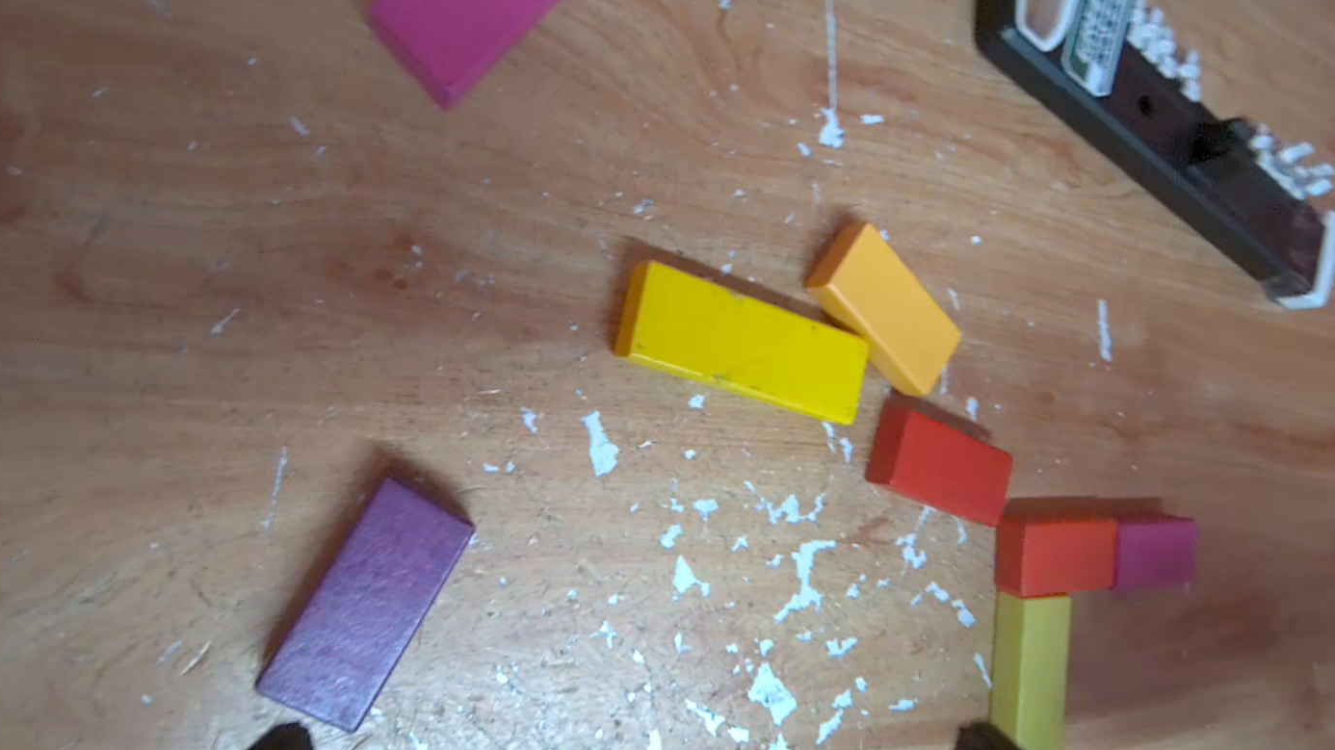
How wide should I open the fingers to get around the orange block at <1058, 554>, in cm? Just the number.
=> 3.1
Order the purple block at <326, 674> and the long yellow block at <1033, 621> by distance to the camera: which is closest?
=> purple block
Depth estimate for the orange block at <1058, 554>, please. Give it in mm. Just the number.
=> 274
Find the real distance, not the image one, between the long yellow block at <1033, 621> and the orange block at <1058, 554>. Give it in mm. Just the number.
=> 29
